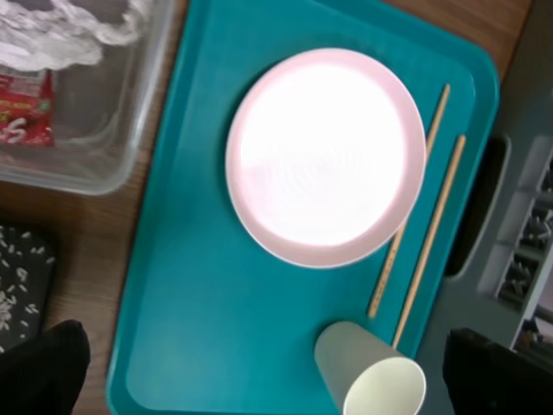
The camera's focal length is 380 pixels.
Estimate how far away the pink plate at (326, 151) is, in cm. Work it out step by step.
Real span ≈ 18.5 cm
Edge pixels: (326, 48), (326, 266)
Span in the image = 266 - 48 = 218 px
Distance = focal length × real span / span in the image = 380 × 18.5 / 218 = 32.2 cm
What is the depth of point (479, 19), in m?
0.359
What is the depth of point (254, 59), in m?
0.306
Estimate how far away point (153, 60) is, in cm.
19.0
